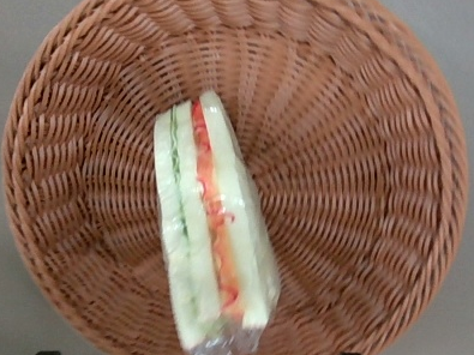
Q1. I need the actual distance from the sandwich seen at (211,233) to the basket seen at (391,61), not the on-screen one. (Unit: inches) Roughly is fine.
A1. 5

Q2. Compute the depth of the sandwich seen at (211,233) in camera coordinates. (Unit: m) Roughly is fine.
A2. 0.25

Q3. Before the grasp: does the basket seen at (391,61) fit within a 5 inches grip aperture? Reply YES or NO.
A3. NO

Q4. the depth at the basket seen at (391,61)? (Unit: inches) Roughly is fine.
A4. 10

